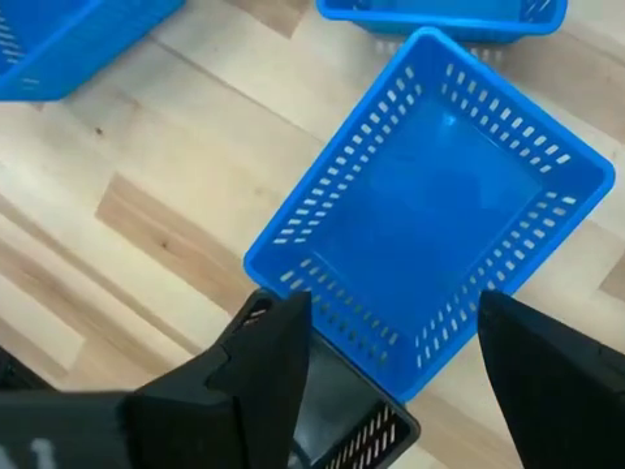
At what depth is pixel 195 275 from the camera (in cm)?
30.9

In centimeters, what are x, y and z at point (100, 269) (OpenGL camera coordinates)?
(-15.7, -2.6, -33.3)

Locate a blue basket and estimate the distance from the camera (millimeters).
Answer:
(432, 222), 253 millimeters

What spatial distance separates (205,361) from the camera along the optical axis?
0.070 metres

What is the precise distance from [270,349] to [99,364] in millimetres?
322

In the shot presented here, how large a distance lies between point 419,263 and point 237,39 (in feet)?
0.613

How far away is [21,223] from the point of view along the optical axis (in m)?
0.351

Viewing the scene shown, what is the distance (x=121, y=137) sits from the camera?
31.6 centimetres

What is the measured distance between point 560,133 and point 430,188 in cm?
8.6

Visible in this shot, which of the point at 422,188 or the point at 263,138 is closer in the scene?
the point at 422,188

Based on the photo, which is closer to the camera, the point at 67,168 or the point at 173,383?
the point at 173,383

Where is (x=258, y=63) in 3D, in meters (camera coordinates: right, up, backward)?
(-0.034, 0.111, -0.279)

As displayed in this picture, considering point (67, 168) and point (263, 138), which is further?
point (67, 168)

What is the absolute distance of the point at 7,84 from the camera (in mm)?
264

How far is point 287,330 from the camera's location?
0.083m

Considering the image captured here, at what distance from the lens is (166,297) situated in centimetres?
31.8

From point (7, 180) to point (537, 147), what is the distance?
379 mm

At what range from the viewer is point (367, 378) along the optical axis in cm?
21.6
